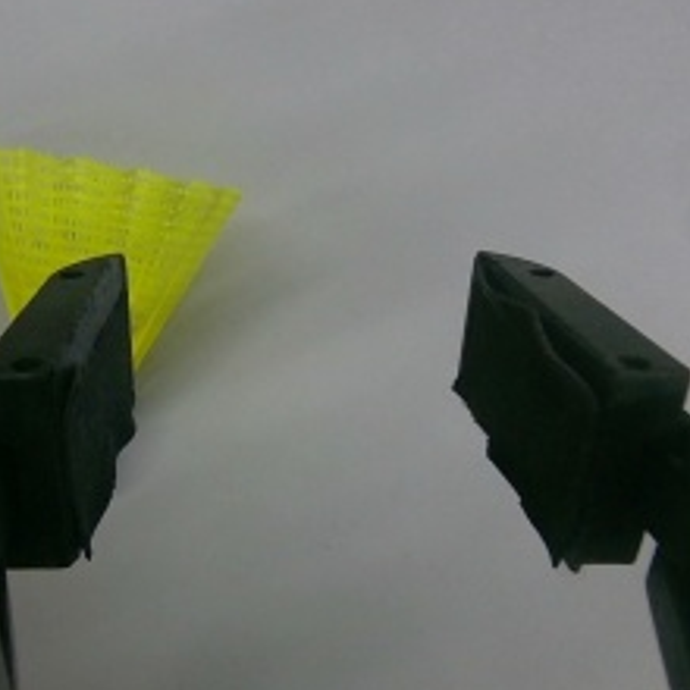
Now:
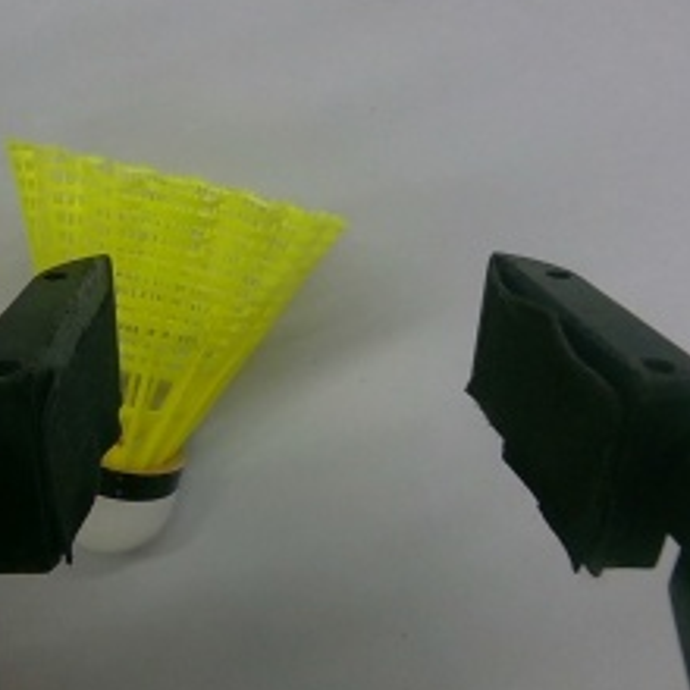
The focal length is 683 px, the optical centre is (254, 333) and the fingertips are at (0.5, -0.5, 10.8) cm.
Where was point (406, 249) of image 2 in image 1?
[298, 220]
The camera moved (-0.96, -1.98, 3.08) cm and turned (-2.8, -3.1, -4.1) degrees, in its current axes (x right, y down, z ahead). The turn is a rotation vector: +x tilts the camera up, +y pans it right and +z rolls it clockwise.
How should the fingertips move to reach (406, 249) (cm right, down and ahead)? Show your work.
Match in image 1: (298, 220)
Lens distortion: small
Corrected for the turn = (298, 220) rotated by (2.8, 3.1, 4.1) degrees = (345, 190)
Parallax in x = 345 − 406 = -61 px
Pixels from centre = 345 − 254 = 91 px
Depth = (focal length × move right − pixels from centre × move ahead) ÷ parallax = (683 × (-0.96) − 91 × 3.08) ÷ (-61) = (-655.68 − 280.28) ÷ (-61) = -935.96 ÷ (-61) = 15.3 cm
Right of the camera = (x − centre x) × depth ÷ focal length = (406 − 254) × 15.3 ÷ 683 = 3.4 cm
Down from the camera = (y − centre y) × depth ÷ focal length = (249 − 333) × 15.3 ÷ 683 = -1.9 cm
From the fingertips = (right, down, depth) − fingertips = (3.4, -1.9, 15.3) − (0.5, -0.5, 10.8) = (2.9, -1.4, 4.5) cm
Between the fingers? no
